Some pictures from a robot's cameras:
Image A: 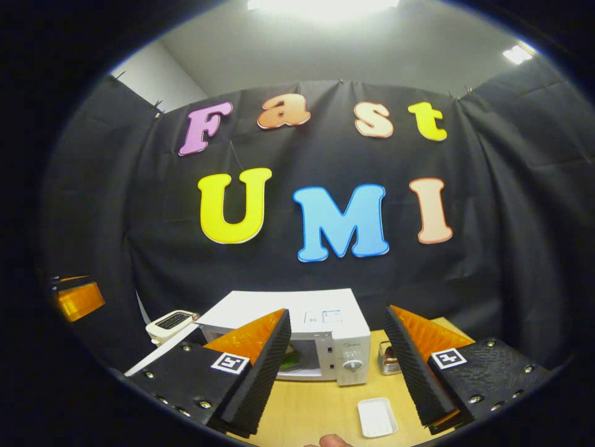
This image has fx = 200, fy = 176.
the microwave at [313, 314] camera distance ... 45.2 cm.
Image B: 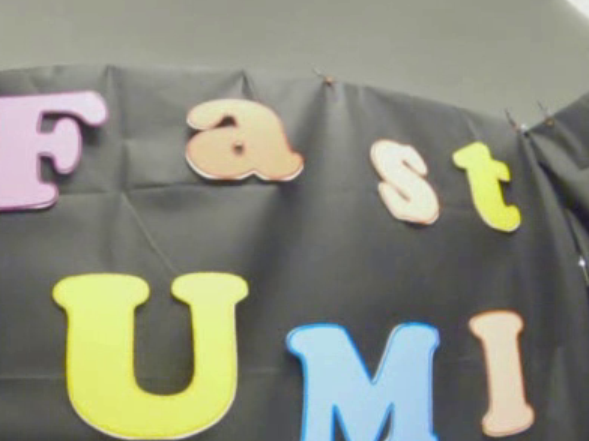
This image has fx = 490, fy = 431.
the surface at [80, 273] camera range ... 80.2 cm.
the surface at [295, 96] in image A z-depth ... 75.6 cm.
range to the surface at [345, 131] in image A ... 74.5 cm.
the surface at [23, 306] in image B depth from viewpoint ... 72.8 cm.
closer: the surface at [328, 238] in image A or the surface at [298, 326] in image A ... The surface at [298, 326] in image A.
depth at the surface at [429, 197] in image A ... 70.4 cm.
